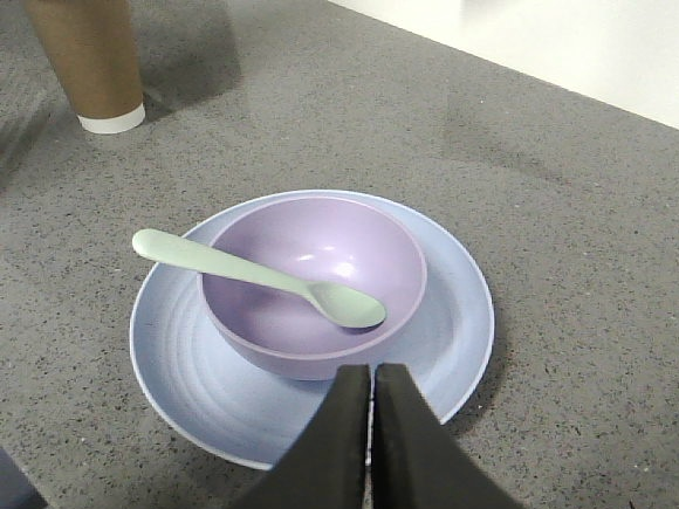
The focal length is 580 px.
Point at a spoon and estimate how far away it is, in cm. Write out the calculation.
Pixel: (344, 304)
Edges: (136, 234), (383, 319)
Apparent size = sqrt((383 - 136)**2 + (319 - 234)**2) = 261 px
Actual size ~ 15.7 cm
Depth = focal length * actual size / apparent size = 580 * 15.7 / 261 = 34.9 cm
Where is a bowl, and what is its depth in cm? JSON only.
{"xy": [308, 236], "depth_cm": 40.9}
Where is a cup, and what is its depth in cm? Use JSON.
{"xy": [87, 40], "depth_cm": 48.3}
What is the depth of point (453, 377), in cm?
35.5
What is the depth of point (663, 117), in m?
0.59
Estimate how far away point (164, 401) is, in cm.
32.4
